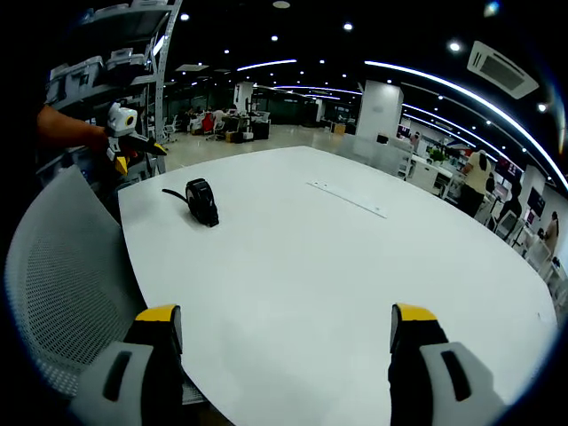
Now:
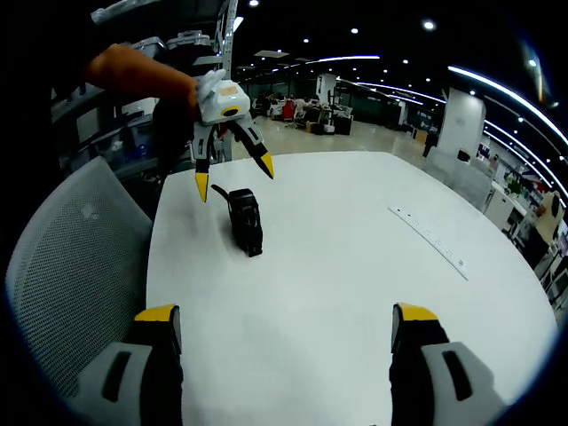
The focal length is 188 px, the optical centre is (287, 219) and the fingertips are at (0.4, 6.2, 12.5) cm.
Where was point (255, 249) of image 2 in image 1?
[214, 220]
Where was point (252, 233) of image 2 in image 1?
[209, 210]
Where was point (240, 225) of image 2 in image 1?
[199, 206]
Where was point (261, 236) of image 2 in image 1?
[216, 210]
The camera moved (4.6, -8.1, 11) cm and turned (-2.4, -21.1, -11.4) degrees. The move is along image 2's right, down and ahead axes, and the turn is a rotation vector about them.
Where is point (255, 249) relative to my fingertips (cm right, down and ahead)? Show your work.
Match in image 1: (214, 220)
Lens distortion: small
With the camera's turn undone = (214, 220) rotated by (2.4, 21.1, 11.4) degrees = (288, 205)
Disparity in y = 205 - 249 = -44 px
Pixels from centre = 205 - 219 = -14 px
Depth = (focal length * move down - pixels from centre * move ahead) / disparity = (188 * (-8.1) - (-14) * 11) / (-44) = (-1522.8 - (-154)) / (-44) = -1368.8 / (-44) = 31.1 cm
Right of the camera = (x - centre x) * depth / focal length = (255 - 287) * 31.1 / 188 = -5.3 cm
Down from the camera = (y - centre y) * depth / focal length = (249 - 219) * 31.1 / 188 = 5.0 cm
From the fingertips = (right, down, depth) - fingertips = (-5.3, 5.0, 31.1) - (0.4, 6.2, 12.5) = (-5.7, -1.2, 18.6) cm
If I closed now, would that point be between the fingertips? no
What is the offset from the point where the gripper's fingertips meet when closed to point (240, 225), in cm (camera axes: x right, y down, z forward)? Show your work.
Match in image 1: (199, 206)
Lens distortion: too large to triangulate
Depth: about 29.6 cm
Right of the camera = (x - centre x) * depth / focal length = (240 - 287) * 29.6 / 188 = -7.4 cm
Down from the camera = (y - centre y) * depth / focal length = (225 - 219) * 29.6 / 188 = 0.9 cm
From the fingertips = (right, down, depth) - fingertips = (-7.4, 0.9, 29.6) - (0.4, 6.2, 12.5) = (-7.8, -5.3, 17.1) cm
If I closed now, would that point be between the fingertips? no
